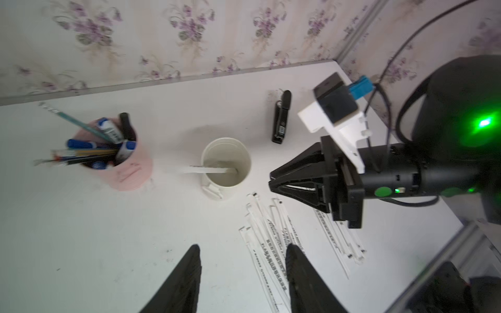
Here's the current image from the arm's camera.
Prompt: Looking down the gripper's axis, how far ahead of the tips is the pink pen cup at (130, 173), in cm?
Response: roughly 20.0 cm

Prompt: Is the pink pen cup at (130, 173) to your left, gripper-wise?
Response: yes

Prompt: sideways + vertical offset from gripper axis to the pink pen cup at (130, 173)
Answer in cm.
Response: 20.5 cm to the left, 8.0 cm down

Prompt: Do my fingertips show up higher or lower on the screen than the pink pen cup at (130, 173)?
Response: lower

